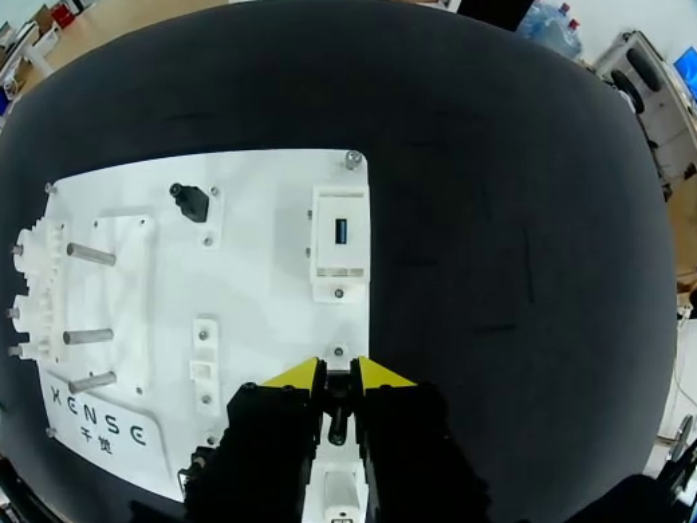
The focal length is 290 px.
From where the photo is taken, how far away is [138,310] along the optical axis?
0.139 metres

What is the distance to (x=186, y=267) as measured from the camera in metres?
0.147

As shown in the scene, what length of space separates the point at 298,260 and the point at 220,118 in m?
0.122

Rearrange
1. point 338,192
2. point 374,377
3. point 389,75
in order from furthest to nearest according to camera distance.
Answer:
point 389,75 > point 338,192 > point 374,377

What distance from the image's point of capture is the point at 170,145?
16.5cm

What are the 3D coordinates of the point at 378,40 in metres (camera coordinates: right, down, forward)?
(0.026, -0.191, 0.190)

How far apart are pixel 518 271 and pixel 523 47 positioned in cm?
26.6

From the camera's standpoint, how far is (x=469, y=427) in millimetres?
154

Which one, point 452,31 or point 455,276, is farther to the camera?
point 452,31

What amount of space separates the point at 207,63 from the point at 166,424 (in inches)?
11.00

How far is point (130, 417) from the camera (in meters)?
0.129

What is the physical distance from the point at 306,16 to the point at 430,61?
127 mm

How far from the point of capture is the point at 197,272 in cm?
14.7

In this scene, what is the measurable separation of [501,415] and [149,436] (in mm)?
243

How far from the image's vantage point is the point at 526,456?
0.501 feet

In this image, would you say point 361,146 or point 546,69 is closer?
point 361,146

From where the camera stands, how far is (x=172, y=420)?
132mm

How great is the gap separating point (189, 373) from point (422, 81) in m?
0.260

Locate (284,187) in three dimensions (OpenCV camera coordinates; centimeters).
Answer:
(-3.7, -4.3, 15.8)

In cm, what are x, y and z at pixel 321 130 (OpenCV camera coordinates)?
(-1.8, -8.6, 17.2)

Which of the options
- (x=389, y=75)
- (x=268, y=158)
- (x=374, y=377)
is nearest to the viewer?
(x=374, y=377)

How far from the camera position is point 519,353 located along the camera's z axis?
0.534ft
